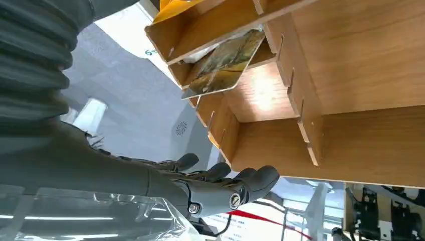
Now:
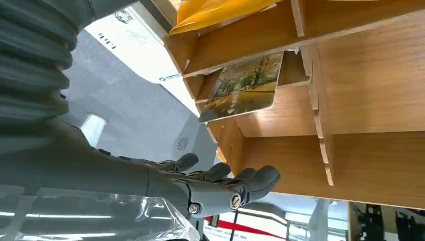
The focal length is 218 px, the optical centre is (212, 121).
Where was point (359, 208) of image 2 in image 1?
[355, 197]
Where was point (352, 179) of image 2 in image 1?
[338, 159]
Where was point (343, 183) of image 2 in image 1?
[329, 163]
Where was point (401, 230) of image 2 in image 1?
[395, 218]
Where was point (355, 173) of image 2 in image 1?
[341, 153]
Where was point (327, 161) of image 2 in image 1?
[312, 140]
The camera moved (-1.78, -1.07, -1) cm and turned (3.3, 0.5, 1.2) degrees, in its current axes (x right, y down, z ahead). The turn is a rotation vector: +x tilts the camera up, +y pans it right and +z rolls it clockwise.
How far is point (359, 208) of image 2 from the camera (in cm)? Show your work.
In image 1: (355, 197)
Lens distortion: small
Corrected for the turn = (355, 197) rotated by (-3.3, -0.5, -1.2) degrees = (357, 208)
Shift in x = 357 - 359 = -2 px, too small to triangulate
Depth ≈ 159.8 cm
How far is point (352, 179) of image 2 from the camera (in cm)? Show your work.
In image 1: (338, 159)
Lens distortion: small
Corrected for the turn = (338, 159) rotated by (-3.3, -0.5, -1.2) degrees = (338, 169)
Shift in x = 338 - 352 = -14 px
Pixels from centre = 338 - 212 = 126 px
Depth = (focal length · move right - pixels from centre · move ahead) / shift = (218 · (-1.78) - 126 · (-1)) / (-14) = (-388.04 - (-126)) / (-14) = -262.04 / (-14) = 18.7 cm
